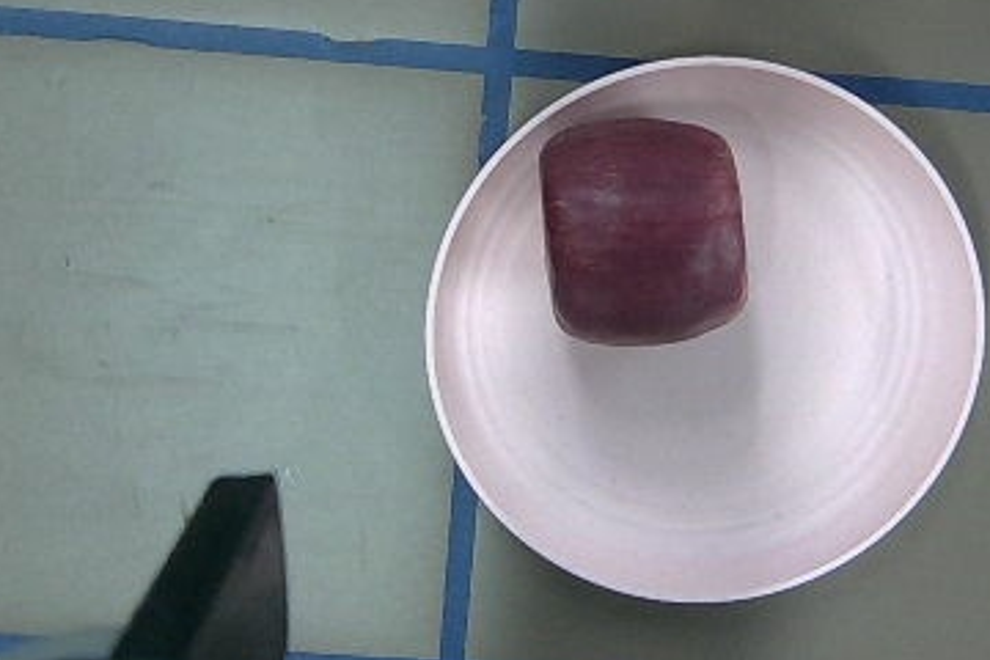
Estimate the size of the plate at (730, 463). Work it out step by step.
Actual size ≈ 19.3 cm
Edges: (427, 330), (983, 330)
Size in pixels = 983 − 427 = 556 px
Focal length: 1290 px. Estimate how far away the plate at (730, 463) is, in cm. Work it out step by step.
Depth = focal length × actual size ÷ size in pixels = 1290 × 19.3 ÷ 556 = 44.8 cm
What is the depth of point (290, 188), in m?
0.46
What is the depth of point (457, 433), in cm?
44.9
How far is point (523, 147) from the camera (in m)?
0.43
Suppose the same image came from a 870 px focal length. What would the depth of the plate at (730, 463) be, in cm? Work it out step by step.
Depth = focal length × actual size ÷ size in pixels = 870 × 19.3 ÷ 556 = 30.2 cm
